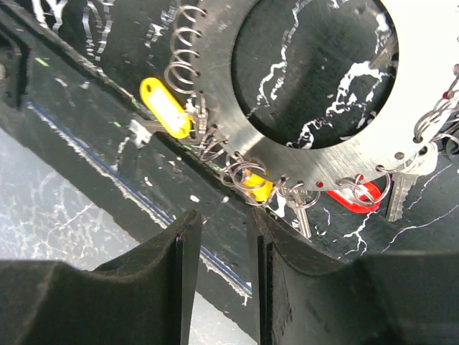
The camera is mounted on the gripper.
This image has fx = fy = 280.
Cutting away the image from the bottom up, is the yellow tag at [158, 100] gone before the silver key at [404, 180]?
No
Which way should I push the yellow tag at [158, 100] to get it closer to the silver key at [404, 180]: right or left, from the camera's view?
Right
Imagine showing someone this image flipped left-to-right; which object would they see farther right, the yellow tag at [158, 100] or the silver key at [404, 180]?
The yellow tag
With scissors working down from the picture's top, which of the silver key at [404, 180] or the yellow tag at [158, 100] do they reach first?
The yellow tag
